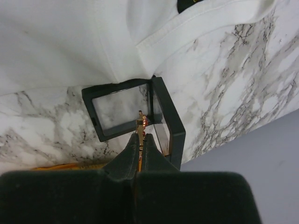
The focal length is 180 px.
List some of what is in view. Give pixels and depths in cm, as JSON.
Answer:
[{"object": "tiny orange-red brooch", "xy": [142, 122], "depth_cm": 16.1}, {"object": "open black framed box", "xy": [121, 86], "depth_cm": 16.7}]

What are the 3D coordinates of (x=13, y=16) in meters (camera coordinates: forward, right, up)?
(0.103, -0.078, 0.054)

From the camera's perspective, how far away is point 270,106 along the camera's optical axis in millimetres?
351

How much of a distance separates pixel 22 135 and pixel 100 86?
0.288 ft

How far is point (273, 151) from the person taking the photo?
1.315 feet

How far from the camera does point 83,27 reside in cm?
12.1

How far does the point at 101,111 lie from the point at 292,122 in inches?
18.56

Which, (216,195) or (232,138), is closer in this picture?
(216,195)

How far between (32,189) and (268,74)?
31.7cm

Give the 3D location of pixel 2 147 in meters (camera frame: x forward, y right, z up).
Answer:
(0.170, -0.139, -0.032)

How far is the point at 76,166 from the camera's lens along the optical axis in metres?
0.227

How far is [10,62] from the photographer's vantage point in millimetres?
120

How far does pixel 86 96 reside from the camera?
0.163 m

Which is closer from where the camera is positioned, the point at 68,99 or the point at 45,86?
the point at 45,86

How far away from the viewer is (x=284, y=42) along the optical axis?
23.4 centimetres

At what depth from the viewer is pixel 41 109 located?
0.527 feet

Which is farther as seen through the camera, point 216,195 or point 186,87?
point 186,87

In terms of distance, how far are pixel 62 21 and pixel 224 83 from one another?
0.199 metres
